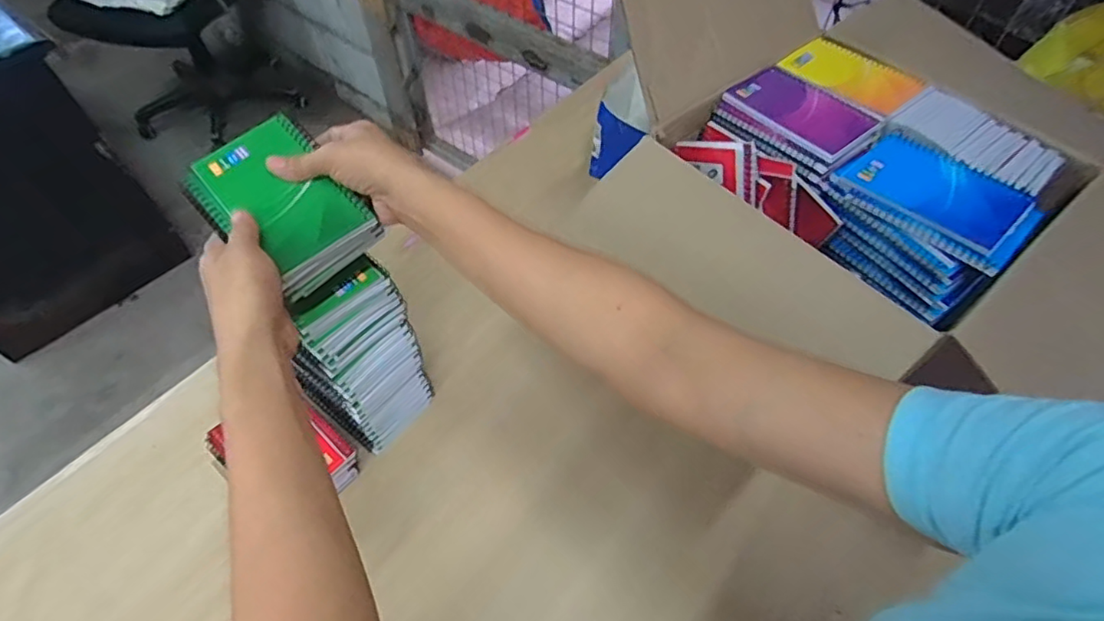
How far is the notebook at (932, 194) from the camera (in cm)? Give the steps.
Endpoints: (863, 154), (1011, 229)
Physical size ≈ 14.5 cm
Size in the image = √((1011 - 863)² + (229 - 154)²) = 166 px
Focal length ≈ 580 px
Depth = focal length × physical size / size in the image = 580 × 14.5 / 166 = 50.7 cm
